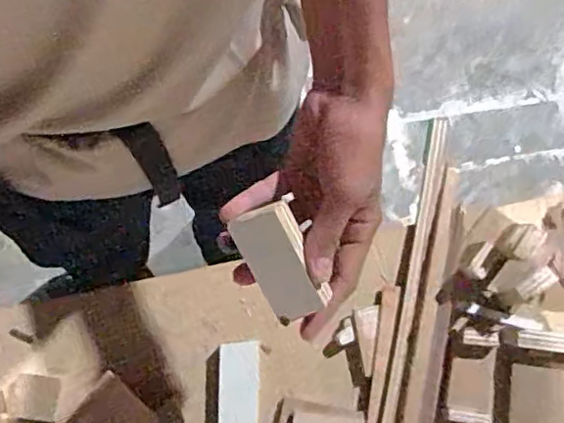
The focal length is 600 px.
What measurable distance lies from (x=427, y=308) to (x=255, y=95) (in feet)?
0.917

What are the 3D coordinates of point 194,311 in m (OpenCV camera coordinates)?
(-0.087, 0.099, 0.604)

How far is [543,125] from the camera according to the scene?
4.962ft

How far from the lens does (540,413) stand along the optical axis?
56.8 centimetres

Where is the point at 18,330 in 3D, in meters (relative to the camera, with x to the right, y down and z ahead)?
(-0.264, 0.119, 0.614)

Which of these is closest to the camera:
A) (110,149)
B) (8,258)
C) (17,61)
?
(17,61)

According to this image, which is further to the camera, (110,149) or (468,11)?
(468,11)

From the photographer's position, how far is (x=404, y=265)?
616 mm

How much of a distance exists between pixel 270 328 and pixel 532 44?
4.103 feet

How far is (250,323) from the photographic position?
603 mm

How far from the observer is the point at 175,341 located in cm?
60.6

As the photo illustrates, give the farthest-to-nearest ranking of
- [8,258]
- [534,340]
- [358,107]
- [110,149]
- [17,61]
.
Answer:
[8,258]
[534,340]
[110,149]
[358,107]
[17,61]

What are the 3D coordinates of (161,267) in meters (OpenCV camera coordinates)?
(-0.285, 0.132, 1.436)

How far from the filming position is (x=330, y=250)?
39.1cm

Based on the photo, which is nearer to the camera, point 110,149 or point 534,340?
point 110,149

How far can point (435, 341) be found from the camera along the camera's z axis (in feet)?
1.931

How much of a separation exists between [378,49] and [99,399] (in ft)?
1.383

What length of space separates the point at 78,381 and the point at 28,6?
41.0 cm

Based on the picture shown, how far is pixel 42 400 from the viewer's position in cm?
58.6

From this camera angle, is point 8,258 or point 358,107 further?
point 8,258

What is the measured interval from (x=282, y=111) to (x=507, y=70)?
116.0 cm

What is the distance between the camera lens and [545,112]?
152.3 centimetres

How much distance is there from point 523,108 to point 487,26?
230 millimetres
